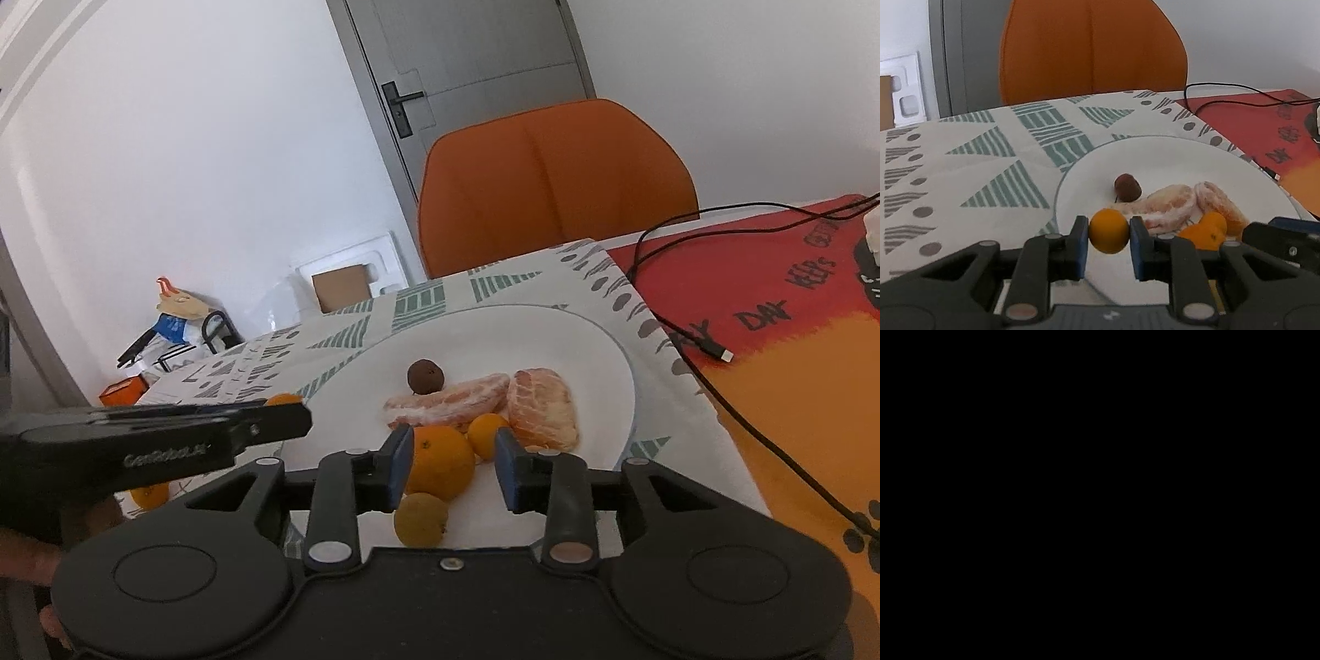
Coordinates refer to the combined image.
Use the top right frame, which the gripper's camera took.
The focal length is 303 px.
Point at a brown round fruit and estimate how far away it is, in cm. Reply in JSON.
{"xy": [1127, 186], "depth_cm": 25.8}
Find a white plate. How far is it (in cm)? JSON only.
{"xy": [1194, 160], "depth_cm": 29.8}
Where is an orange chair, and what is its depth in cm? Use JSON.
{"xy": [1091, 43], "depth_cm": 69.1}
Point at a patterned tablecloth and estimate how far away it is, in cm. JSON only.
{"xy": [910, 185], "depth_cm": 24.6}
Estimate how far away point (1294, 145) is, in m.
0.427
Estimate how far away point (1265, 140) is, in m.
0.428
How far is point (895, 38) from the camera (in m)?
1.110
